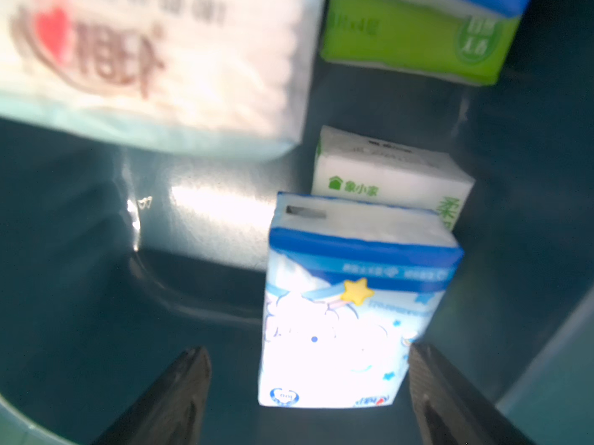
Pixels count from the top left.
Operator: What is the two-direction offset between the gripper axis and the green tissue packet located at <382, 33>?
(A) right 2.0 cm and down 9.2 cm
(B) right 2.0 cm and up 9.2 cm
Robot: (B)
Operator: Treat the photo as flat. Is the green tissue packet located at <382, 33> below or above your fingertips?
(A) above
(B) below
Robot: (A)
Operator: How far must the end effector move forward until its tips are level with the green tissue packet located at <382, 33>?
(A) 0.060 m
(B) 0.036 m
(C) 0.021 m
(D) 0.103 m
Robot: (C)
